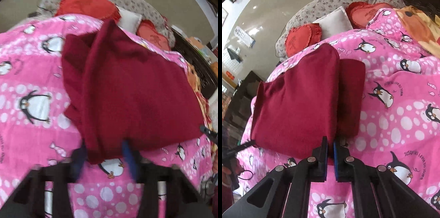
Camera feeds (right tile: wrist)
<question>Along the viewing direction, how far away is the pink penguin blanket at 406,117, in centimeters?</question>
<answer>11.7 centimeters</answer>
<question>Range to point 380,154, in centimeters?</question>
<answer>12.2 centimeters</answer>
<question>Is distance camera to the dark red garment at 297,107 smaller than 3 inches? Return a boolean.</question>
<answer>false</answer>
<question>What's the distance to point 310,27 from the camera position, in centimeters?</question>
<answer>52.2 centimeters</answer>
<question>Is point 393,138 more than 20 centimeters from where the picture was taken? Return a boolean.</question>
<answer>false</answer>
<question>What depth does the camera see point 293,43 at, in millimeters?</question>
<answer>640 millimeters</answer>
